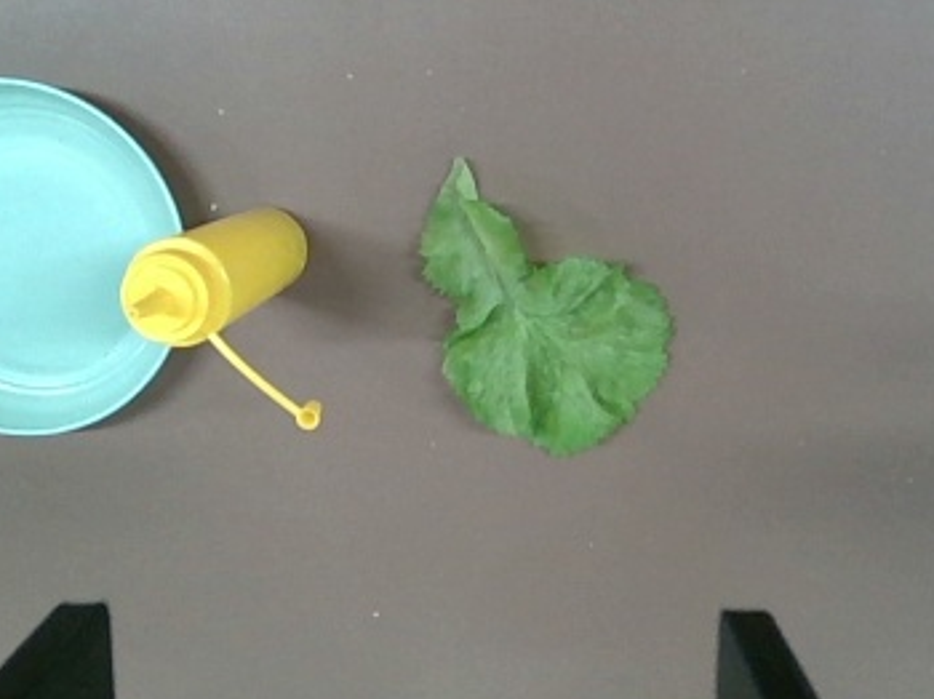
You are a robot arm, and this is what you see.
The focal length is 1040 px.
Hauling the leaf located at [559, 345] over to the yellow bottle located at [193, 281], which side of the leaf is the leading side, right or left?
Answer:
left
Looking at a see-through print of this image from behind, is the yellow bottle located at [193, 281] to the right or left of the leaf?
Answer:
right
